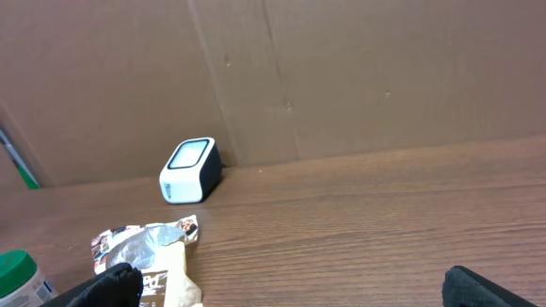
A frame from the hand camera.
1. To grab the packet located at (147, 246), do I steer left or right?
Left for the packet located at (147, 246).
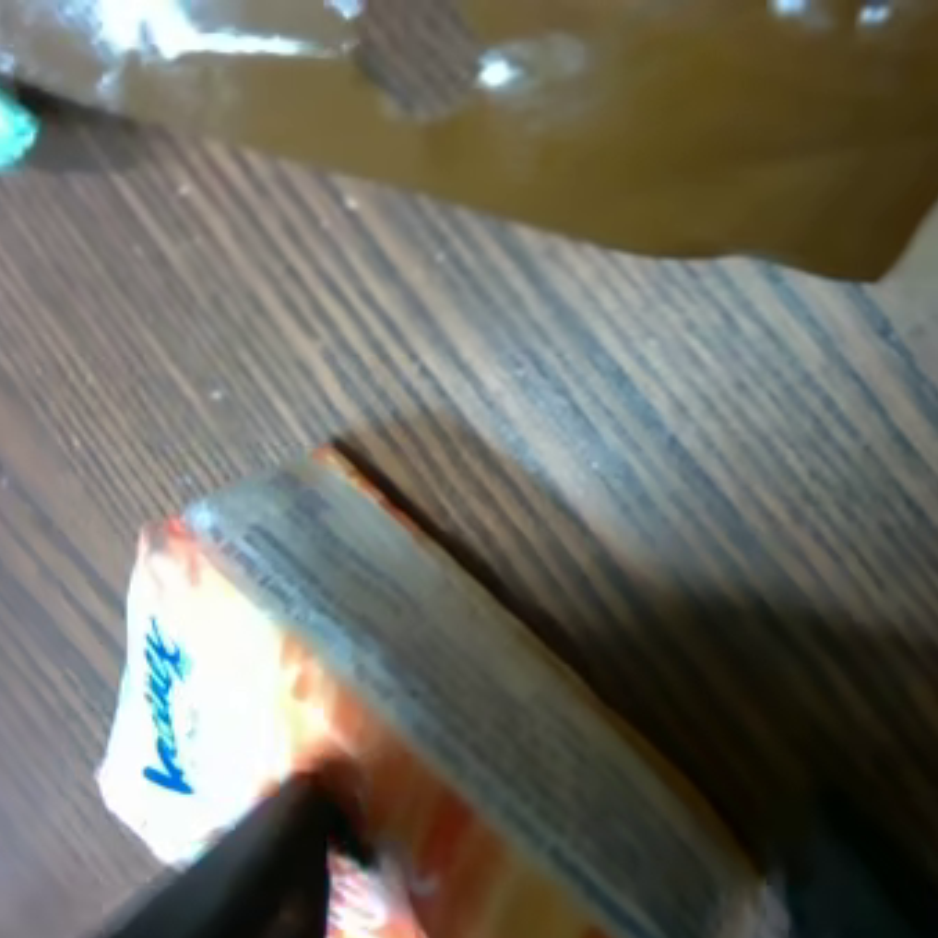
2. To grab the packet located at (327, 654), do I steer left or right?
Left for the packet located at (327, 654).
